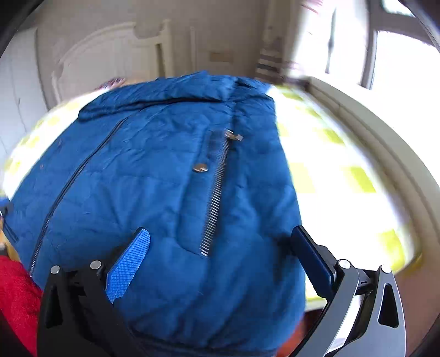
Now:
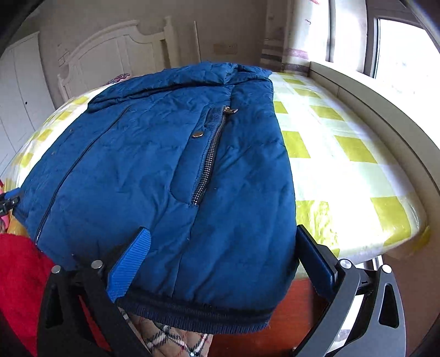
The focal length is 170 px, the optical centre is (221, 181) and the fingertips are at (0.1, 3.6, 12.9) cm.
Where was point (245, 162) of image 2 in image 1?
[254, 209]
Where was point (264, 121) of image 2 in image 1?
[271, 155]
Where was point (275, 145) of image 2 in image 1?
[285, 189]
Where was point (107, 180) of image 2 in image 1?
[103, 219]
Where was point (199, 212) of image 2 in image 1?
[210, 265]
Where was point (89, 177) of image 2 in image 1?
[83, 211]
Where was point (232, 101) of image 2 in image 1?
[235, 124]
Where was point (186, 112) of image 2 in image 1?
[185, 135]
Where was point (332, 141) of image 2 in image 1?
[335, 171]
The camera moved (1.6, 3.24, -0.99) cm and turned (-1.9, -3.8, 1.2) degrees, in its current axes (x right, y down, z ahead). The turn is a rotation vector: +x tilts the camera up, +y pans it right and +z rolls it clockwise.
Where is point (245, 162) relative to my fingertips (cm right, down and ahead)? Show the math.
Match in image 1: (254, 209)
Lens distortion: small
With the camera's turn undone = (254, 209) rotated by (1.9, 3.8, -1.2) degrees = (266, 203)
Shift in y = 203 - 162 = 41 px
Pixels from centre = 203 - 181 = 22 px
Depth = (focal length · move down - pixels from centre · move ahead) / shift = (170 · 3.24 - 22 · (-0.99)) / 41 = (550.8 - (-21.78)) / 41 = 572.58 / 41 = 14.0 cm
Right of the camera = (x - centre x) · depth / focal length = (245 - 221) · 14.0 / 170 = 2.0 cm
Down from the camera = (y - centre y) · depth / focal length = (162 - 181) · 14.0 / 170 = -1.6 cm
Offset = (right, down, depth) - fingertips = (2.0, -1.6, 14.0) - (0.1, 3.6, 12.9) = (1.9, -5.2, 1.1) cm
Between the fingers? no
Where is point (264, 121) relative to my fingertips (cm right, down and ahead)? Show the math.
Match in image 1: (271, 155)
Lens distortion: too large to triangulate
Estimated depth ≈ 17.9 cm
Right of the camera ≈ 4.9 cm
Down from the camera ≈ -6.8 cm
Offset = (right, down, depth) - fingertips = (4.9, -6.8, 17.9) - (0.1, 3.6, 12.9) = (4.8, -10.4, 5.0) cm
Between the fingers? no
